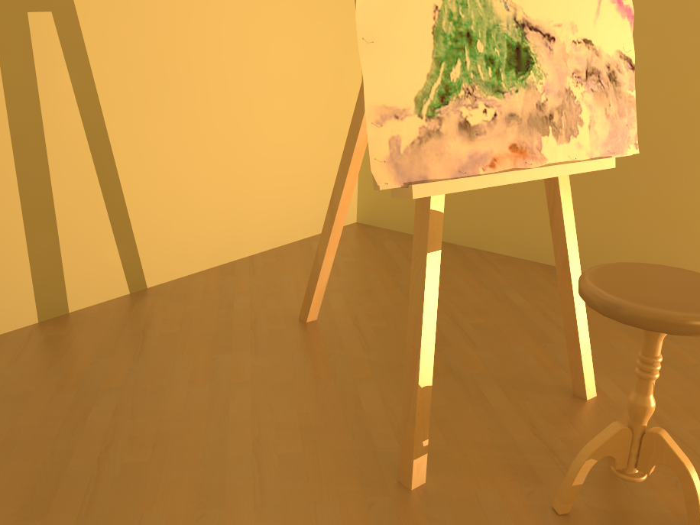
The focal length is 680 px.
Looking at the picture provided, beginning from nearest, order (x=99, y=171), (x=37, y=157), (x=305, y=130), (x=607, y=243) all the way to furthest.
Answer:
1. (x=37, y=157)
2. (x=99, y=171)
3. (x=607, y=243)
4. (x=305, y=130)

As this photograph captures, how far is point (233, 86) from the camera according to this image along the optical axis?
303 cm

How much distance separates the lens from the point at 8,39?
221 cm

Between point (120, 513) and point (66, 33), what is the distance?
5.45 ft

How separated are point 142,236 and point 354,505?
164 centimetres

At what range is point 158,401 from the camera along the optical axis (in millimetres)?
2003

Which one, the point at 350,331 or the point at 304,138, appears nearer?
the point at 350,331

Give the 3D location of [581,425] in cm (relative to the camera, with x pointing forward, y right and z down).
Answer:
(195, 67, 47)

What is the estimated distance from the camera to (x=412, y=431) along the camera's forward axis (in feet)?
5.39

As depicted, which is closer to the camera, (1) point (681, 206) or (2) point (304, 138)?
(1) point (681, 206)

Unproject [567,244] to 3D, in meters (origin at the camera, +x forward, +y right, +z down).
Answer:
(1.95, 0.63, -0.05)

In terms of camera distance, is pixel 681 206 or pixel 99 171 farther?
pixel 681 206

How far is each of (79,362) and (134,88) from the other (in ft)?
3.55

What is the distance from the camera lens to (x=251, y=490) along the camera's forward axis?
64.0 inches

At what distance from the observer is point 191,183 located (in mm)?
2958

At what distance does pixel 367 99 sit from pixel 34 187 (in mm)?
1520

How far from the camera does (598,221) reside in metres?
3.18

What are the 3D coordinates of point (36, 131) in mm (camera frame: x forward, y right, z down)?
(2349, -1086, -453)

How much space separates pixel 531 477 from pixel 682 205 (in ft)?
5.81

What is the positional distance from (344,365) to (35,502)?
1.01 metres

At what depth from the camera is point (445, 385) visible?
2155 millimetres

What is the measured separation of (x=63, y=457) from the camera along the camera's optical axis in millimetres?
1728

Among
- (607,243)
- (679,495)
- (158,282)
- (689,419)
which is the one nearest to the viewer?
(679,495)
